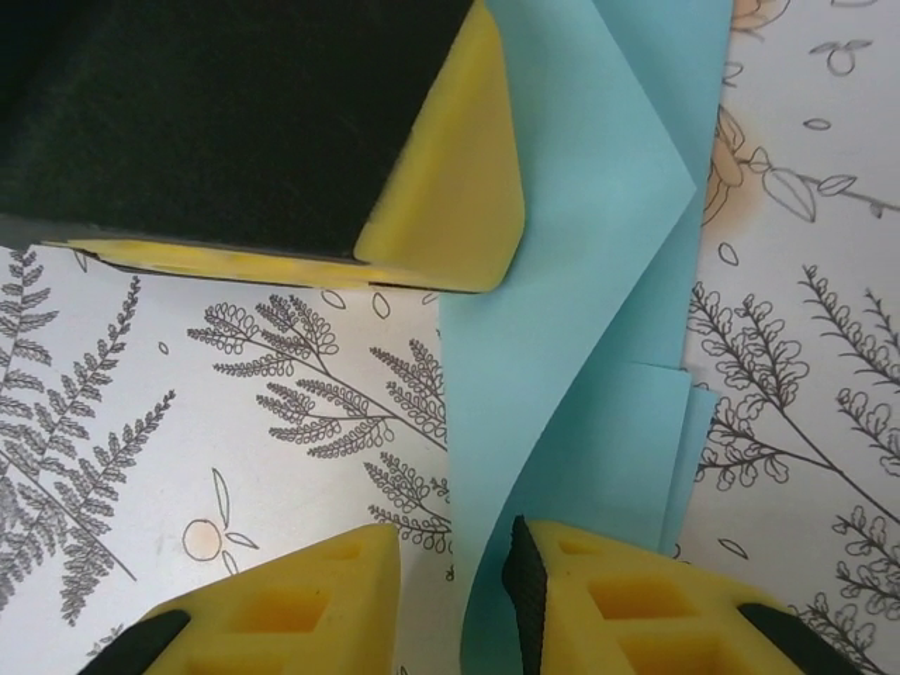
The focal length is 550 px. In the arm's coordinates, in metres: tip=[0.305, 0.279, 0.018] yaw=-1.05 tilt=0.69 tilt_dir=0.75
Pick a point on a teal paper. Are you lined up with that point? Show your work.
Teal paper: at (608, 183)
Going straight down, the gripper lands at: (464, 543)
Gap right in the picture ≈ 0.028 m
Gap up in the picture ≈ 0.061 m
Picture right, in the arm's axes = (cos(yaw), sin(yaw)) = (cos(-1.05), sin(-1.05)) = (0.498, -0.867)
Picture up, in the arm's axes = (-sin(yaw), cos(yaw)) = (0.867, 0.498)
Move = gap right × picture right + gap up × picture up = 0.028 × (0.498, -0.867) + 0.061 × (0.867, 0.498) = (0.067, 0.006) m
New position = tip + move = (0.305, 0.279) + (0.067, 0.006) = (0.372, 0.285) m
Length of the move = √(0.067² + 0.006²) = 0.067 m
Lined up (within 0.02 m)? 0.067 ≥ 0.02, so no
